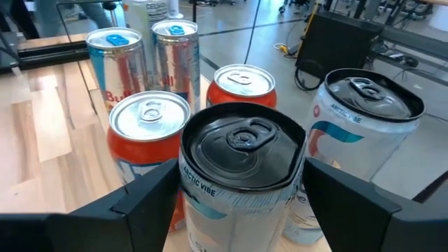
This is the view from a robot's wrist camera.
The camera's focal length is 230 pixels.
Suppose a grasp at the current spot misses the lid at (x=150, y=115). Seen from the camera, which side of the empty grasp is the lid on, left or right?
=> left
From the camera's view, to which side is the lid displaced from the gripper, left or right?
=> left
